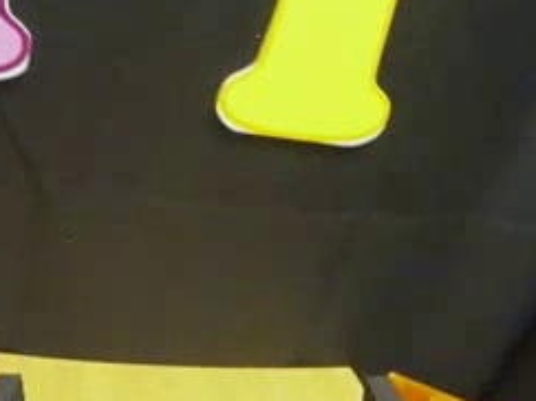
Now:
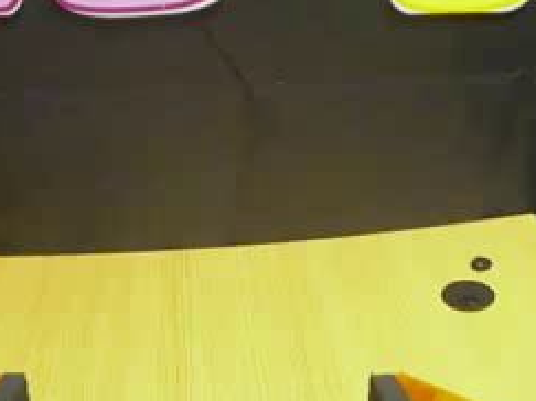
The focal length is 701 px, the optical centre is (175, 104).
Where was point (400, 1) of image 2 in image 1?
[227, 113]
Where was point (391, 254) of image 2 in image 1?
[180, 390]
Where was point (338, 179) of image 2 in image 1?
[121, 299]
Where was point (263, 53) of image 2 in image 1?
[61, 145]
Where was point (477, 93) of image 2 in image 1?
[300, 231]
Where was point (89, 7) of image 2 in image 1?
out of view
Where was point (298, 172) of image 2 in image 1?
[76, 285]
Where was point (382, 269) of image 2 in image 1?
out of view
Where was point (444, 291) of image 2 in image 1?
out of view
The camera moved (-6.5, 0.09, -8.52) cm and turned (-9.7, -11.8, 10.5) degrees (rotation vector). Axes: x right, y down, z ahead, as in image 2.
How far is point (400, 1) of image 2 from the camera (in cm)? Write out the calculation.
In image 1: (227, 113)
Lens distortion: too large to triangulate
Depth by eye ≈ 64.0 cm
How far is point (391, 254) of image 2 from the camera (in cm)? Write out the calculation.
In image 1: (180, 390)
Lens distortion: too large to triangulate
Depth by eye ≈ 75.6 cm
